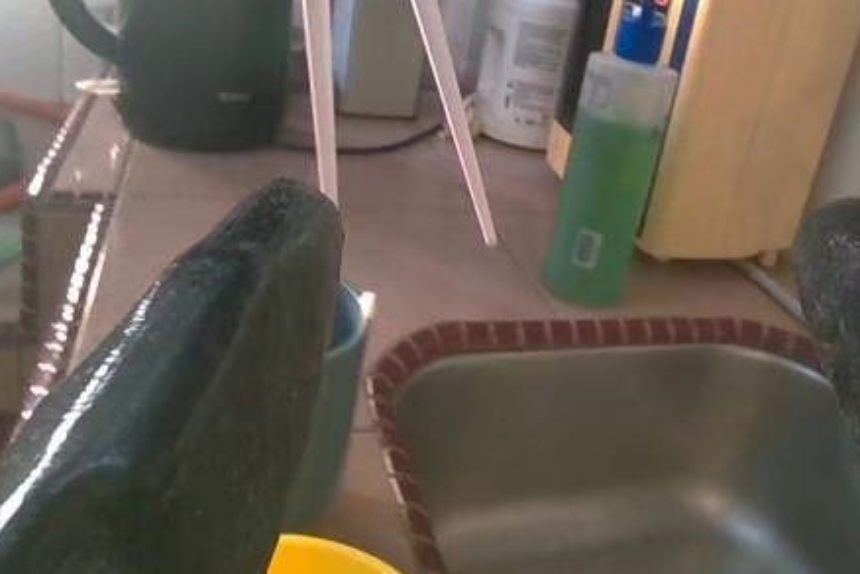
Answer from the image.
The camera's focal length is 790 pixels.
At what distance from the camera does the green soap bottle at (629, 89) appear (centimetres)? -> roughly 51.1 cm
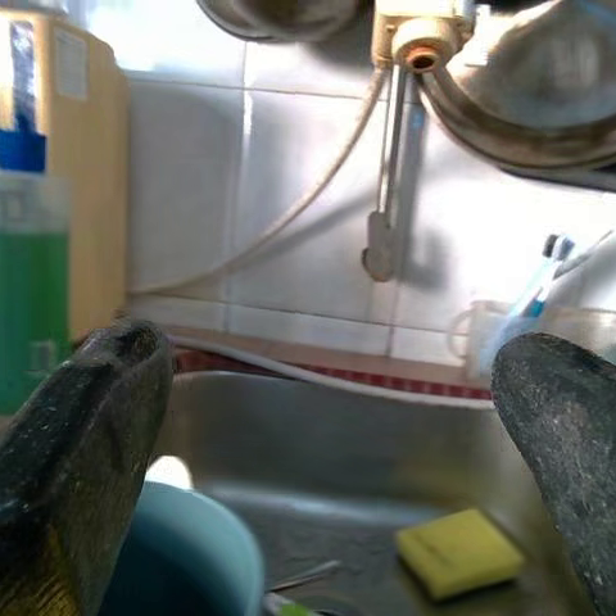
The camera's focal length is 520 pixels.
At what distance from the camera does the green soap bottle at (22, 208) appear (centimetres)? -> roughly 34.0 cm
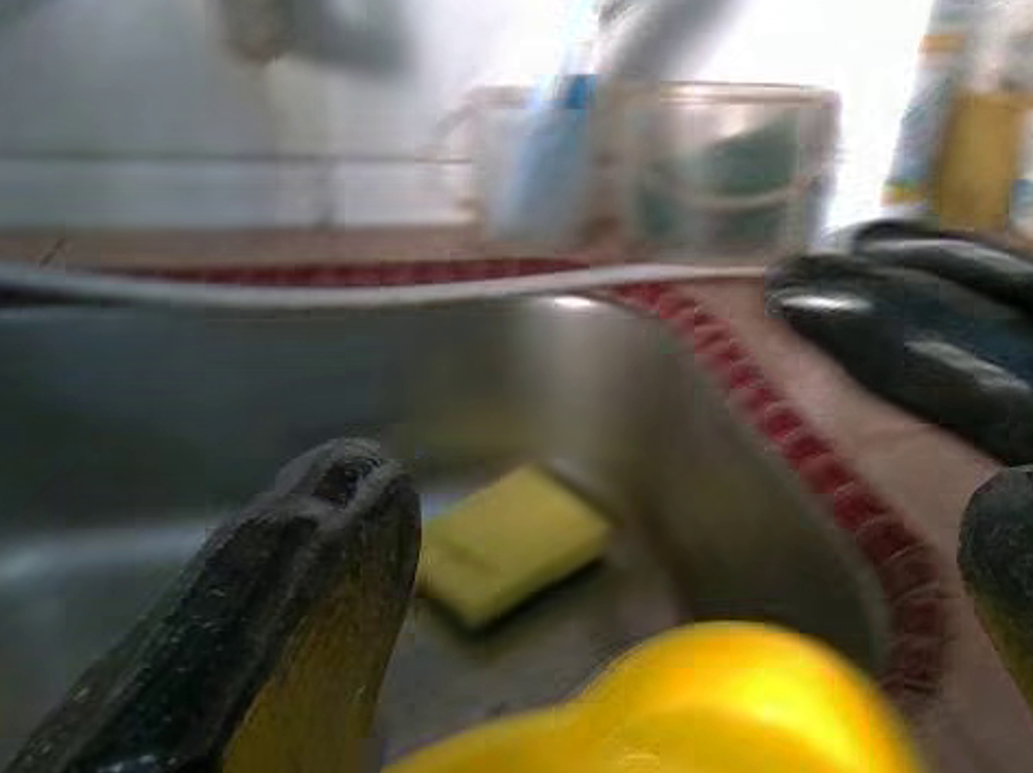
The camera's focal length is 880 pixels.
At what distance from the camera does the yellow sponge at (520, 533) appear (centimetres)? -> roughly 48.3 cm
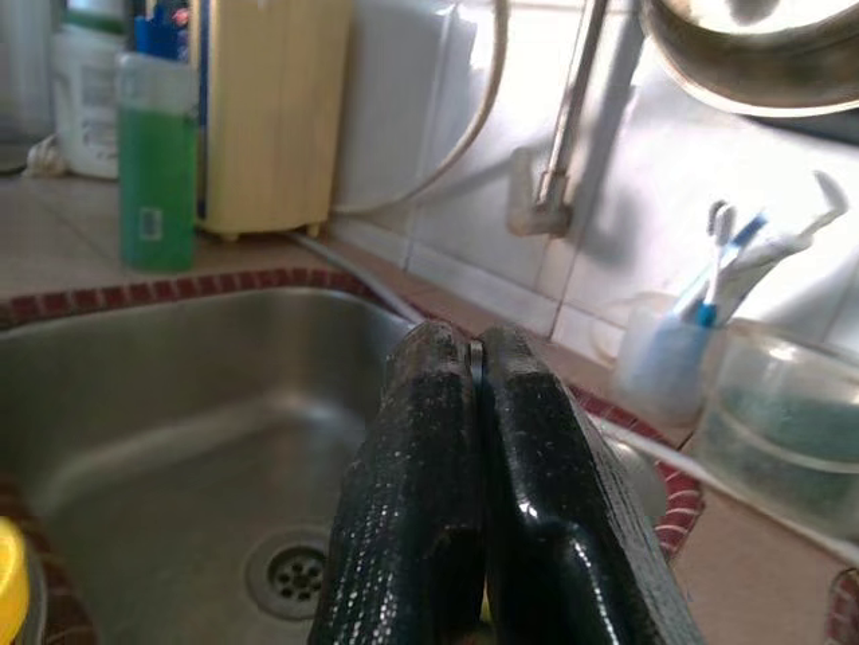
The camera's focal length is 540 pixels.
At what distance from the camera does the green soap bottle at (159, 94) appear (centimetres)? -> roughly 42.1 cm
